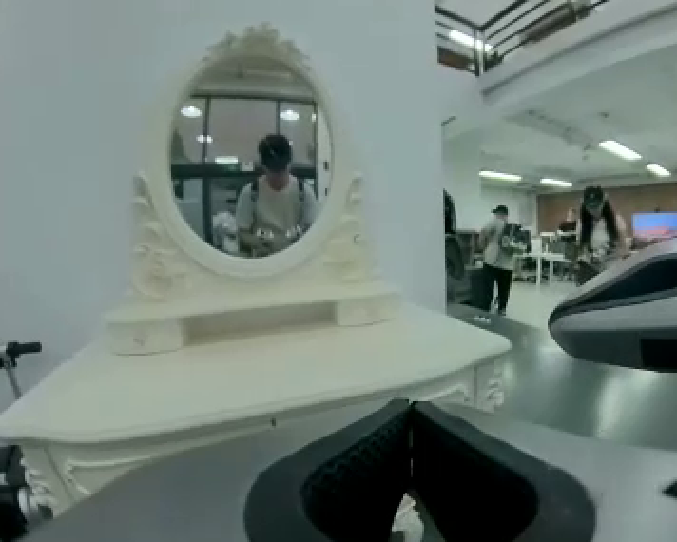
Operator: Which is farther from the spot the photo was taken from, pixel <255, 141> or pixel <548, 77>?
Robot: Pixel <548, 77> is farther.
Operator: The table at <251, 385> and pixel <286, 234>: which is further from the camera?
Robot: Pixel <286, 234> is the farther one.
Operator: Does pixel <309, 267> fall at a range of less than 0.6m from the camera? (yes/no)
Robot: no
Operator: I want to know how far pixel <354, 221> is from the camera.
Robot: Its depth is about 0.833m.
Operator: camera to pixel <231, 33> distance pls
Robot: Depth: 0.656m.
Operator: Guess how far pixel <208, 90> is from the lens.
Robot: Estimated at 0.715m.
